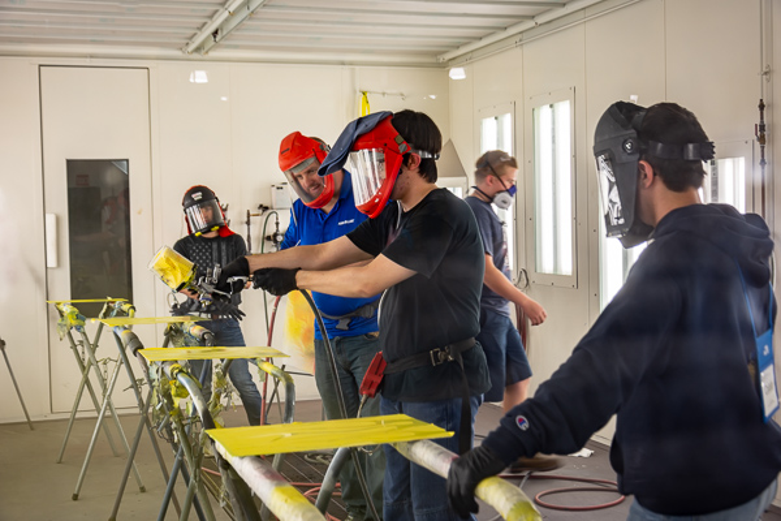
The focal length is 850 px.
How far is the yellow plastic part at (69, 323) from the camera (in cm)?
486.3
